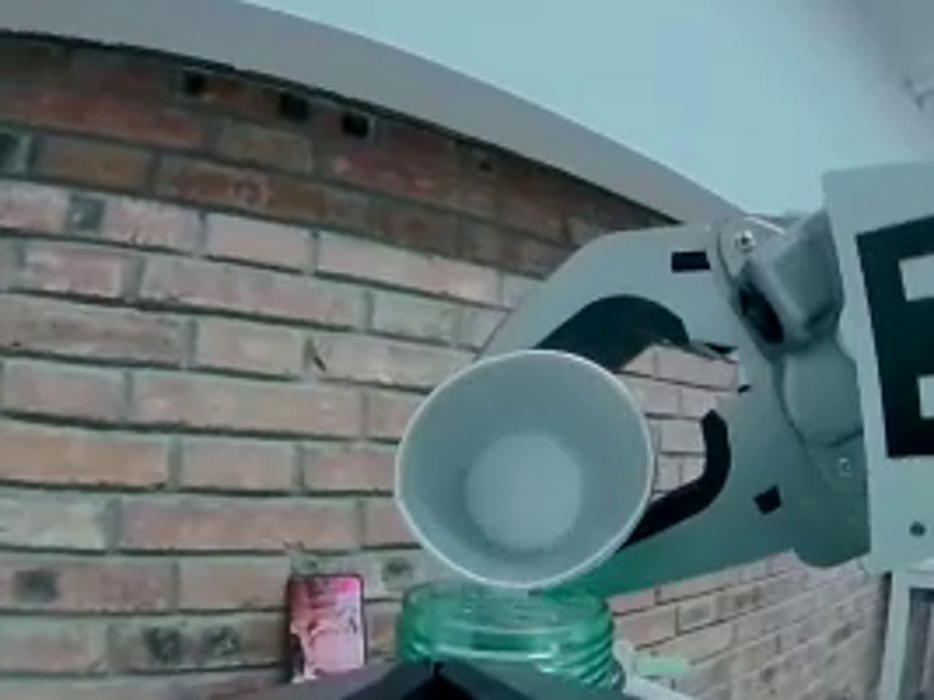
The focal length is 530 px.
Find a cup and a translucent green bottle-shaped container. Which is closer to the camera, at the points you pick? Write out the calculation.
Cup: at (526, 467), depth ~ 17.3 cm
Translucent green bottle-shaped container: at (557, 635), depth ~ 13.2 cm
Depths: 13.2 < 17.3
Closer: translucent green bottle-shaped container
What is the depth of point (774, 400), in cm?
13.4
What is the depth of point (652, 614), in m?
0.759
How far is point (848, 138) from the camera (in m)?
1.094
